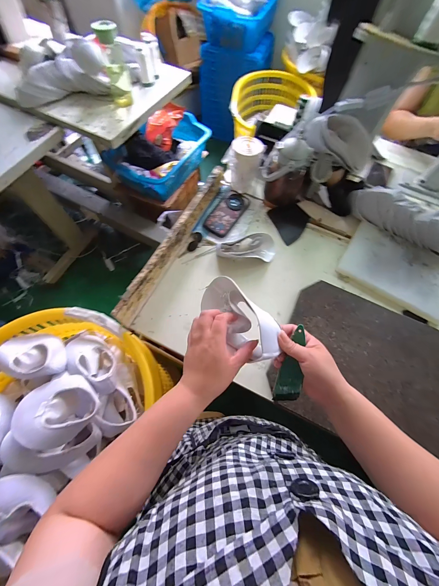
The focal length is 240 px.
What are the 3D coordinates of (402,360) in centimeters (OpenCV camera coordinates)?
(43.0, 15.8, 55.3)

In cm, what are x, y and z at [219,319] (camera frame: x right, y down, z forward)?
(0.1, 4.0, 35.7)

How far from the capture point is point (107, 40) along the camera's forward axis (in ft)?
2.53

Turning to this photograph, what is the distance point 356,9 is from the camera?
53.6 cm

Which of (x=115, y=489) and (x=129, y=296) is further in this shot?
(x=129, y=296)

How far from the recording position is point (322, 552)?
17.7 centimetres

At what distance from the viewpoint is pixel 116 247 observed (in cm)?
154.9

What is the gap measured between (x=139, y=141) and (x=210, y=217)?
0.82m

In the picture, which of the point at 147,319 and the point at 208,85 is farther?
the point at 208,85

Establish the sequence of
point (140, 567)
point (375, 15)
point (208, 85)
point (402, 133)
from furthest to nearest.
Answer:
1. point (208, 85)
2. point (402, 133)
3. point (375, 15)
4. point (140, 567)

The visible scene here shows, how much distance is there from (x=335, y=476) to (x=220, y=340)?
0.631 ft

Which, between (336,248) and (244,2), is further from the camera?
(244,2)

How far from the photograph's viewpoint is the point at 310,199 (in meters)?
0.77

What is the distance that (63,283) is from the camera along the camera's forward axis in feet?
4.90

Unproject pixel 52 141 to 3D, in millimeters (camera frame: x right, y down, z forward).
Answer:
(-646, -587, 914)

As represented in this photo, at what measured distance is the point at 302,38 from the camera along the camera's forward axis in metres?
1.27

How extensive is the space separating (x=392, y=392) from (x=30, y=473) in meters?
0.75

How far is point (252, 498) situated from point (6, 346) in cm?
61.9

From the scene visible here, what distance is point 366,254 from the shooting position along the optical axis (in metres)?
0.67

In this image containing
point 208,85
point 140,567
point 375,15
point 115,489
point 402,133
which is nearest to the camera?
point 140,567

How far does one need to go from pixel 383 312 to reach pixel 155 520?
0.63m

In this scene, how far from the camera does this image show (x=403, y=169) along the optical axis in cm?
82.2

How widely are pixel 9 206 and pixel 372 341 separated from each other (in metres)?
1.97
